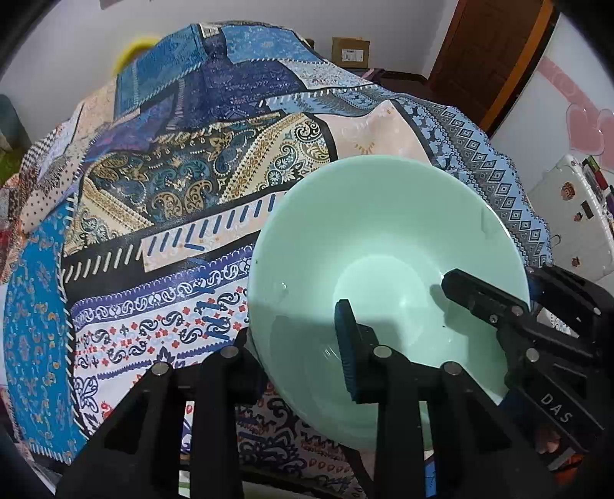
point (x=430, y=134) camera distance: 7.3 inches
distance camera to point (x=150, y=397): 1.9 inches
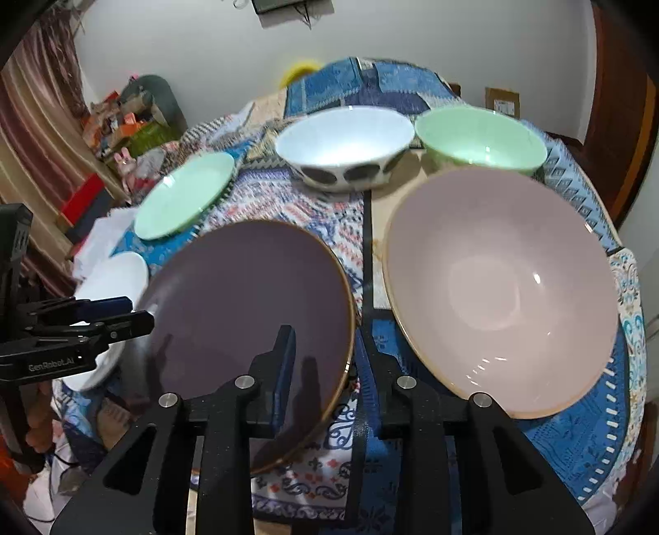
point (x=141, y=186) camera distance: 32.3 inches
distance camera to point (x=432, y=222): 5.9 inches
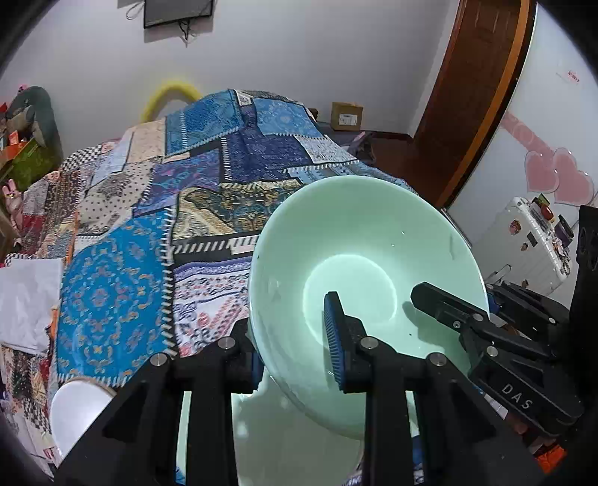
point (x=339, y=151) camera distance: 22.7 inches
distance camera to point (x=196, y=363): 2.6 inches
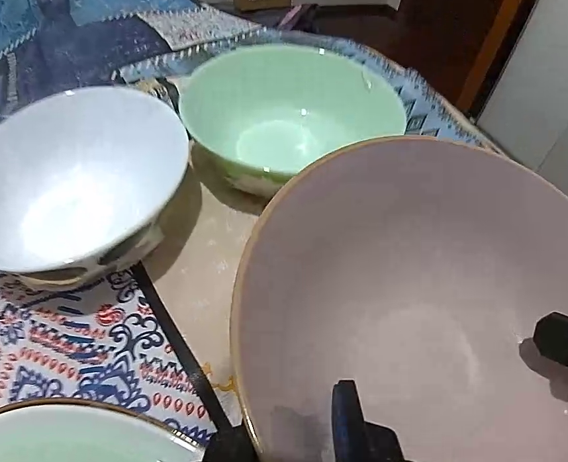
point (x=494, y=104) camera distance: 45.8 inches
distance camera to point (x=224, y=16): 20.9 inches
